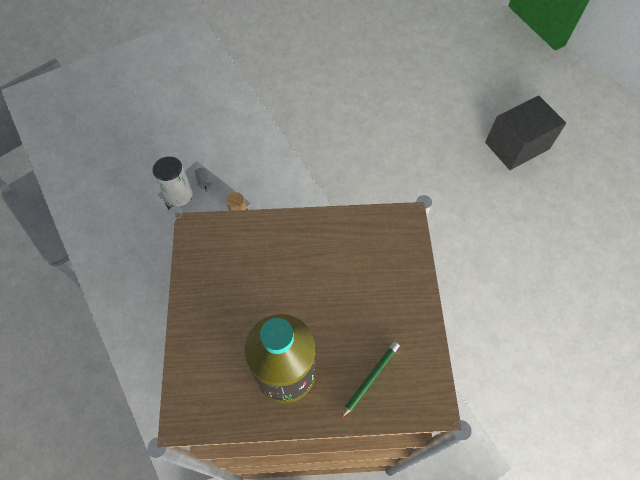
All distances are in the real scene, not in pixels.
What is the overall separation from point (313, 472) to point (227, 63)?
124.9 centimetres

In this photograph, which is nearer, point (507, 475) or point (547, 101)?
point (507, 475)

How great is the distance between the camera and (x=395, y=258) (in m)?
0.69

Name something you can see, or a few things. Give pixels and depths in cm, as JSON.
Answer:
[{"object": "bottle", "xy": [281, 357], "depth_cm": 49.8}, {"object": "can", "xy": [172, 181], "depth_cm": 119.5}]

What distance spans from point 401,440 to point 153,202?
102.4 centimetres

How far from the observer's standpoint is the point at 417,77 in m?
2.88

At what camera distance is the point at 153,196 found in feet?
4.94

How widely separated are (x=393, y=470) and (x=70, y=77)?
1496 millimetres

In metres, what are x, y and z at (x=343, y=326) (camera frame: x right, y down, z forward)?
(0.028, 0.104, 0.646)

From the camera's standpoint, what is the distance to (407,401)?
0.61 metres

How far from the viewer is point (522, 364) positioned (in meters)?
2.19

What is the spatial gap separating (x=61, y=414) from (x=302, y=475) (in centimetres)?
134.5

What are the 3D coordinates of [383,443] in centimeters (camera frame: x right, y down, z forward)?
(8.8, 28.2, 74.1)

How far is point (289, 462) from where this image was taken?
0.88m

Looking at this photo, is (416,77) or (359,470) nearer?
(359,470)

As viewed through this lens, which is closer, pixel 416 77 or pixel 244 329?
pixel 244 329

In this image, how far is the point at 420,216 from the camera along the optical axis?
0.71 metres

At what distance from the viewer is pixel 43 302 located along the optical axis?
2.30 metres
